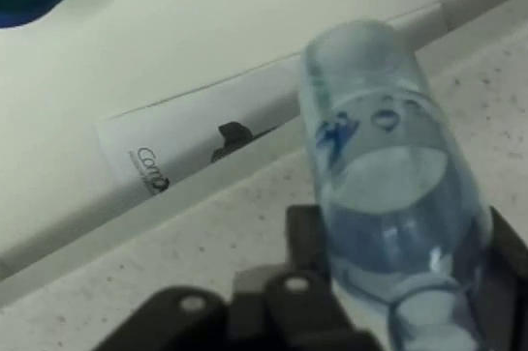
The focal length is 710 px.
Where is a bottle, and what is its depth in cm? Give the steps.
Position in the image: (385, 153)
Opposite edges: (323, 222), (480, 190)
Size in the image = sqrt((480 - 323)^2 + (222 - 190)^2) = 160 px
Actual size: about 3.5 cm
Distance from the camera = focal length * actual size / size in the image = 710 * 3.5 / 160 = 15.5 cm
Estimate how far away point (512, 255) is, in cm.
13.9
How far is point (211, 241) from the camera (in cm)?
26.9
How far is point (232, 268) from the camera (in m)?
0.274
